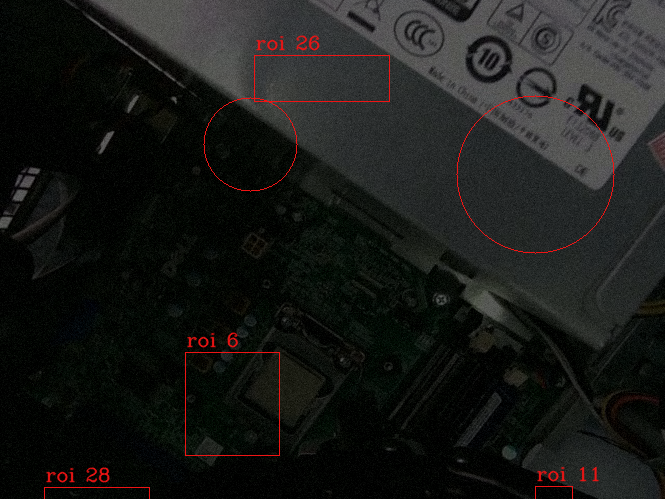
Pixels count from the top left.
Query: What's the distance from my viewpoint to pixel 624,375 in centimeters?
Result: It's roughly 21.0 cm from the lens.
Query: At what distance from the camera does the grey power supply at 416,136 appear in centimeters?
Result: Approximately 6.3 cm.
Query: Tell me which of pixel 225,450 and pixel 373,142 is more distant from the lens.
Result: Pixel 225,450 lies farther out.
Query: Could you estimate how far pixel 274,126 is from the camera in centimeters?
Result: Its depth is about 6.5 cm.
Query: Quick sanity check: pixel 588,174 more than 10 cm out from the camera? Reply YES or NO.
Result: NO.
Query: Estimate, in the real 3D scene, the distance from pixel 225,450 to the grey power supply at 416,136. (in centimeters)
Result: About 21.3 cm.
